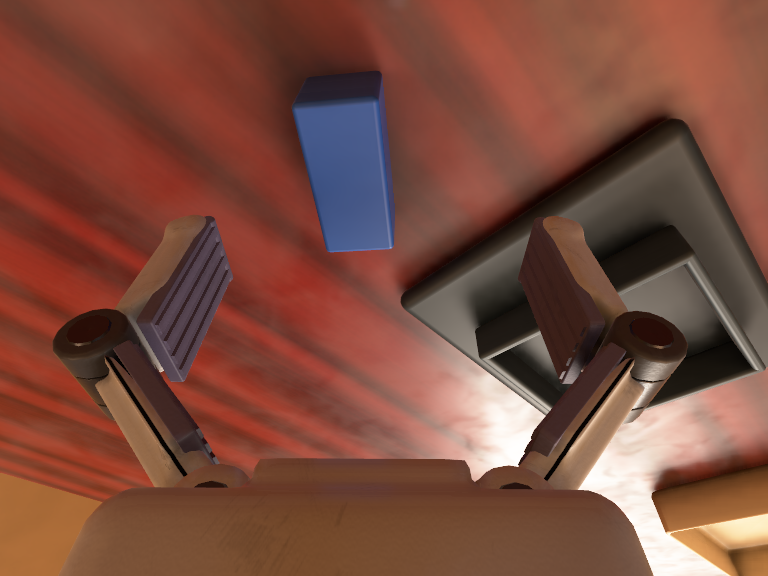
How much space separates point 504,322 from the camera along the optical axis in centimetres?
21.0

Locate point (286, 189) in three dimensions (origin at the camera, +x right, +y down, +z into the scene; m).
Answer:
(-0.043, -0.043, 0.184)

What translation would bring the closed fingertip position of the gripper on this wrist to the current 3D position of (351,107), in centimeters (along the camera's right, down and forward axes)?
(-0.7, -4.3, -0.5)

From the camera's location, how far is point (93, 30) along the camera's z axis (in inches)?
5.67

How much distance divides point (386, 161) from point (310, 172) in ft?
0.09

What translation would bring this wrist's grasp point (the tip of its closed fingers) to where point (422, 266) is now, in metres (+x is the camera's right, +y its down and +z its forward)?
(0.022, 0.003, 0.075)

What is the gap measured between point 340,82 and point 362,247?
60 mm

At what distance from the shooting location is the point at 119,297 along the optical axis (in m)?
0.23

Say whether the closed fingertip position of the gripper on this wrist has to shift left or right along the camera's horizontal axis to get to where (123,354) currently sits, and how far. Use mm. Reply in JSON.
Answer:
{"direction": "left", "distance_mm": 52}

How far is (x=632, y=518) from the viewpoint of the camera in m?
0.43

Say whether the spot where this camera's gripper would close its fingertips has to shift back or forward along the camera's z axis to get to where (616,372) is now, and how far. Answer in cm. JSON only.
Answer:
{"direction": "back", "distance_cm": 5.1}

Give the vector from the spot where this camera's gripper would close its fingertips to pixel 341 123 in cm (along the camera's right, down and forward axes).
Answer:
(-1.1, -3.9, -0.1)

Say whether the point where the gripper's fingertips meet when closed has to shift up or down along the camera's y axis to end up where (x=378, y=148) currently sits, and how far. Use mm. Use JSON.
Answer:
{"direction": "up", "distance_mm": 33}

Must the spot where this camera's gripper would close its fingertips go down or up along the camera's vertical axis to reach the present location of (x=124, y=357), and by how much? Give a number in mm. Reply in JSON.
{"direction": "down", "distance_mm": 28}

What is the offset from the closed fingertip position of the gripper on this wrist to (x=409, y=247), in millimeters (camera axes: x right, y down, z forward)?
(15, -6, 67)

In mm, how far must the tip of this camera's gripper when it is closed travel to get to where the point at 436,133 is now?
60

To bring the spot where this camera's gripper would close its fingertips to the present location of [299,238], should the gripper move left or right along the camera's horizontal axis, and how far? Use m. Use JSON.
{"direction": "left", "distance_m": 0.038}

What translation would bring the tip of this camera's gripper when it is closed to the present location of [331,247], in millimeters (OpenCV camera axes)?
(-18, -3, 34)

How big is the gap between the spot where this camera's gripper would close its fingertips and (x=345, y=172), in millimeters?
31
